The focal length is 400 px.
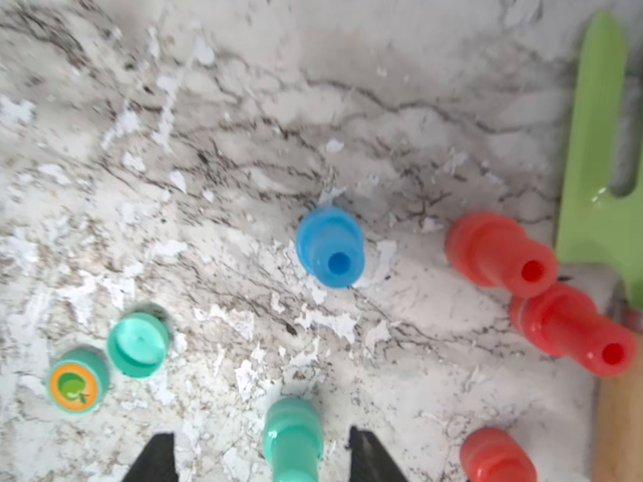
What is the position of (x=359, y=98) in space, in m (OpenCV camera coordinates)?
(0.014, -0.053, 0.162)

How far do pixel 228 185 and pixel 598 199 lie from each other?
0.476ft

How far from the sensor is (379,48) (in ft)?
0.52

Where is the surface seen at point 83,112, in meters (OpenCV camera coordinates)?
(-0.098, -0.049, 0.148)

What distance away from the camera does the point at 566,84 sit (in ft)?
0.56

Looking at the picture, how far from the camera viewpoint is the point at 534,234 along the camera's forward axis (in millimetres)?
183

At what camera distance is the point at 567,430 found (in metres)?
0.20

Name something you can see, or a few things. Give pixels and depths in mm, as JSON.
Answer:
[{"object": "loose round teal cap", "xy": [137, 344], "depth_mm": 168}, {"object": "upright teal plastic stamp", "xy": [291, 451], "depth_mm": 160}]

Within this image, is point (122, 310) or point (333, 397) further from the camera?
point (333, 397)

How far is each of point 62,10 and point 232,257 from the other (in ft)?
0.38

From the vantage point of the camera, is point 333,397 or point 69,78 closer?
point 69,78

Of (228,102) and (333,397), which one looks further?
(333,397)

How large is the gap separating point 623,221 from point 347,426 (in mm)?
137

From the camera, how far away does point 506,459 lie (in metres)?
0.18

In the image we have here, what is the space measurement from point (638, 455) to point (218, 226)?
0.18 metres

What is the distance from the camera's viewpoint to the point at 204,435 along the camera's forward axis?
0.603ft

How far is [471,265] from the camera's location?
0.16 m

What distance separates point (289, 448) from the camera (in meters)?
0.16
